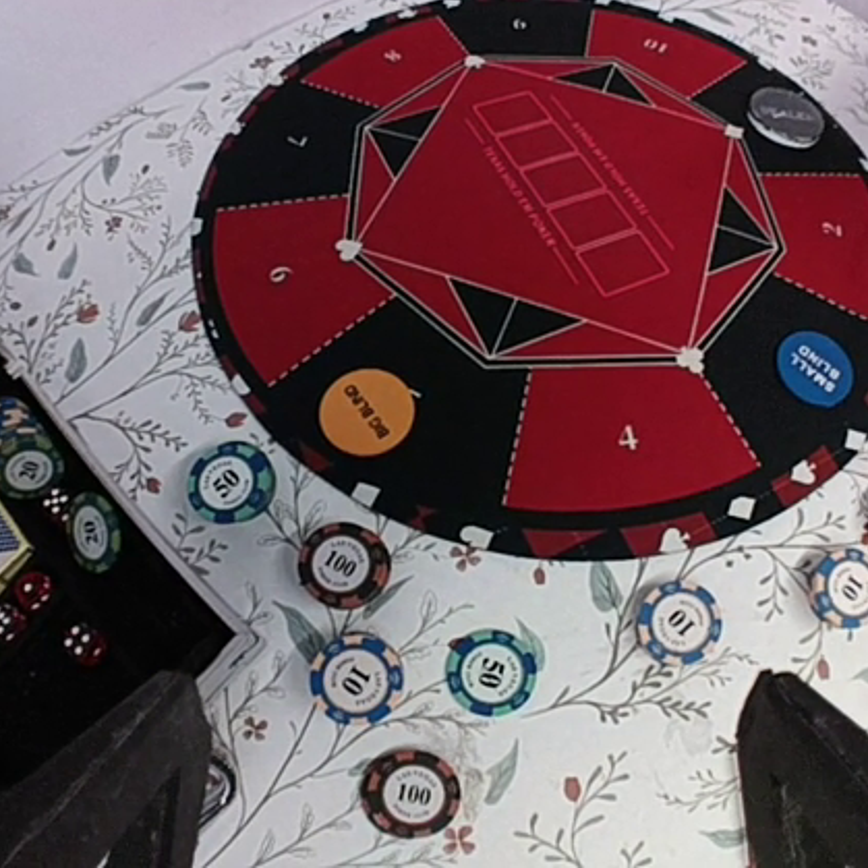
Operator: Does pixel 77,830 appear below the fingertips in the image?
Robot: yes
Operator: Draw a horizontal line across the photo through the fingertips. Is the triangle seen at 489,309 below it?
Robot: no
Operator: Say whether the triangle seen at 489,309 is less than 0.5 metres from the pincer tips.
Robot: yes
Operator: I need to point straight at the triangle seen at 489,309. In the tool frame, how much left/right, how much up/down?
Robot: 0.008 metres to the right and 0.055 metres down
